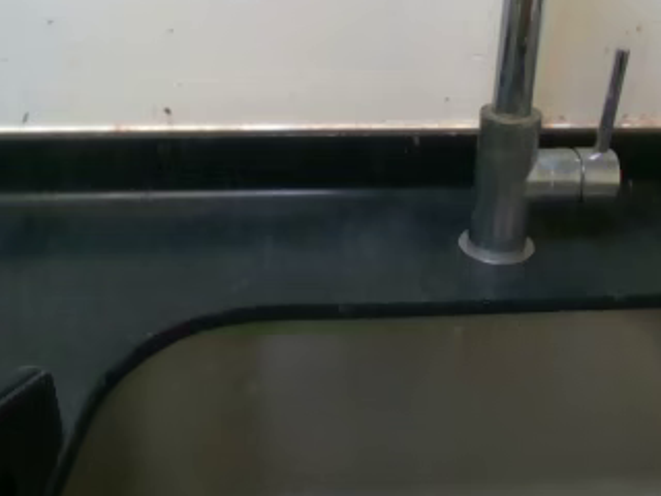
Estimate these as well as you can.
1. Side offset from my fingertips to the faucet at pixel (523,174) in millimeters?
59 mm to the right.
2. gripper pushed 200 mm where it points... still short of the faucet at pixel (523,174)?
Yep.
